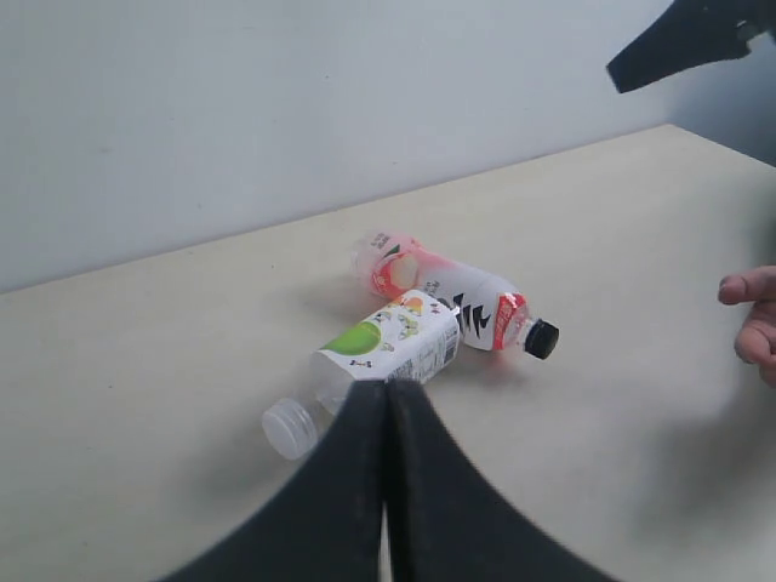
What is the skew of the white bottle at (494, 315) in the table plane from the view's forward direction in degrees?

54°

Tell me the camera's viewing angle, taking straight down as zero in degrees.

52°

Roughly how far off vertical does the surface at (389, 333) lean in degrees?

86°

